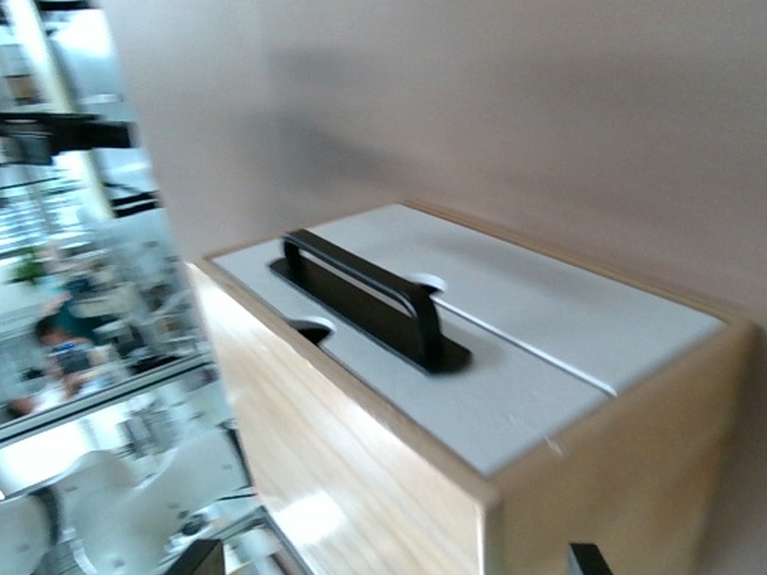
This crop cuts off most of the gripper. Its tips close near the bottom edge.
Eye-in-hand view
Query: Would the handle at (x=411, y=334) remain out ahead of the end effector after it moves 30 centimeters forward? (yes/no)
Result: No
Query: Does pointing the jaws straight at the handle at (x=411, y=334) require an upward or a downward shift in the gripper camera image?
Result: Up.
